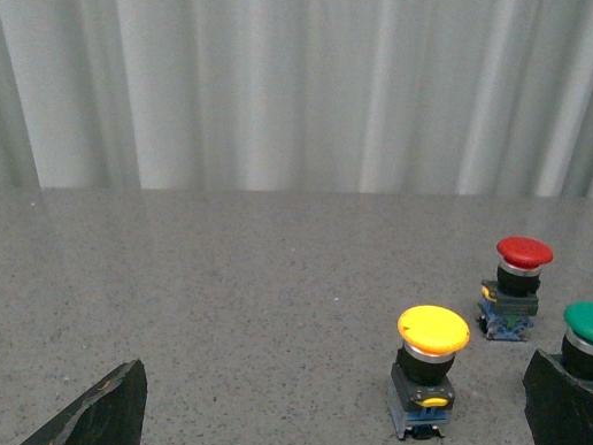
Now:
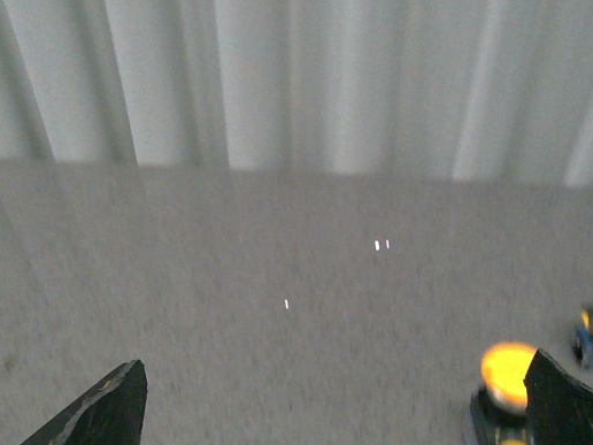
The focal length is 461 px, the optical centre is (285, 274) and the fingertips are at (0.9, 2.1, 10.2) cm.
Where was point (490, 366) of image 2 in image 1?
[406, 325]
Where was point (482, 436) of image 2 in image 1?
[405, 396]
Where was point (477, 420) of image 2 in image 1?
[399, 383]
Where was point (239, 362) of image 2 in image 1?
[158, 363]
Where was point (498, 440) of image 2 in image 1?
[420, 399]
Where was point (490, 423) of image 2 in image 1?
[411, 384]
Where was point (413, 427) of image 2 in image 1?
[339, 404]
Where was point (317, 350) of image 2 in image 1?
[239, 344]
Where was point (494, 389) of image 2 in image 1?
[412, 344]
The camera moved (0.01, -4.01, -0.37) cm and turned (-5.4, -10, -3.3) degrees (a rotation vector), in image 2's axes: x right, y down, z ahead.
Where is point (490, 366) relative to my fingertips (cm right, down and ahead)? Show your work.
Same point in image 1: (406, 325)
Lens distortion: small
Without the rotation = (406, 325) rotated by (5.4, 10, 3.3) degrees = (494, 293)
Disparity in y = 293 - 366 = -73 px
Pixels from centre = 293 - 274 = 19 px
Depth = (focal length × move down - pixels from centre × move ahead) / disparity = (461 × (-4.01) - 19 × (-0.37)) / (-73) = (-1848.61 - (-7.03)) / (-73) = -1841.58 / (-73) = 25.2 cm
Right of the camera = (x - centre x) × depth / focal length = (490 - 285) × 25.2 / 461 = 11.2 cm
Down from the camera = (y - centre y) × depth / focal length = (366 - 274) × 25.2 / 461 = 5.0 cm
From the fingertips = (right, down, depth) - fingertips = (11.2, 5.0, 25.2) - (0.9, 2.1, 10.2) = (10.3, 2.9, 15.0) cm
Would closing now pinch that exact spot? no
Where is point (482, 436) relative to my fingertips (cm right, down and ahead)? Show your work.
Same point in image 1: (405, 396)
Lens distortion: small
Without the rotation = (405, 396) rotated by (5.4, 10, 3.3) degrees = (486, 366)
Disparity in y = 366 - 436 = -70 px
Pixels from centre = 366 - 274 = 92 px
Depth = (focal length × move down - pixels from centre × move ahead) / disparity = (461 × (-4.01) - 92 × (-0.37)) / (-70) = (-1848.61 - (-34.04)) / (-70) = -1814.57 / (-70) = 25.9 cm
Right of the camera = (x - centre x) × depth / focal length = (482 - 285) × 25.9 / 461 = 11.1 cm
Down from the camera = (y - centre y) × depth / focal length = (436 - 274) × 25.9 / 461 = 9.1 cm
From the fingertips = (right, down, depth) - fingertips = (11.1, 9.1, 25.9) - (0.9, 2.1, 10.2) = (10.2, 7.0, 15.7) cm
Would closing now pinch that exact spot? no
